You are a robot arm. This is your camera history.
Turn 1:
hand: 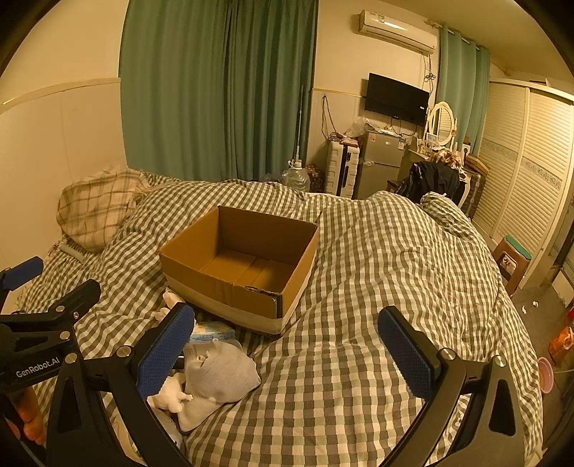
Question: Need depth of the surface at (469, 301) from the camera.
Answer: 26 centimetres

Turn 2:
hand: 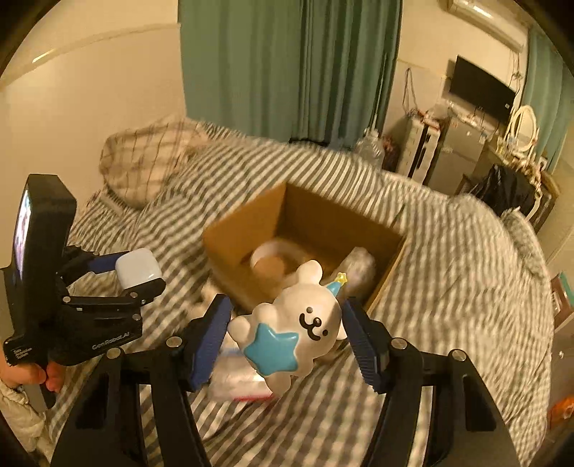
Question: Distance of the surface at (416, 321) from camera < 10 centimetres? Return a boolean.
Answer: False

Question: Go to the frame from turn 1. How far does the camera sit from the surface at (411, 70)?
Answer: 144 centimetres

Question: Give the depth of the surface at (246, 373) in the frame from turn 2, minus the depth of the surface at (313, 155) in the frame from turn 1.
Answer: -197 centimetres

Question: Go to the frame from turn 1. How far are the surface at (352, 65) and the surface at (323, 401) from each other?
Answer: 247 centimetres

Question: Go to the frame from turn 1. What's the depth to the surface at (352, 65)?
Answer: 162 centimetres

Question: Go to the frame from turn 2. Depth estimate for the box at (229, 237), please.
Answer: 32 centimetres

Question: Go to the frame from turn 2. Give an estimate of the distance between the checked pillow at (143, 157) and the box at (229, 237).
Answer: 37 centimetres

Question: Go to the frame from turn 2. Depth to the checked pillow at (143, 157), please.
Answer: 45 centimetres

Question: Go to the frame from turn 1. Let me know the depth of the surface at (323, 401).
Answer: 17 centimetres

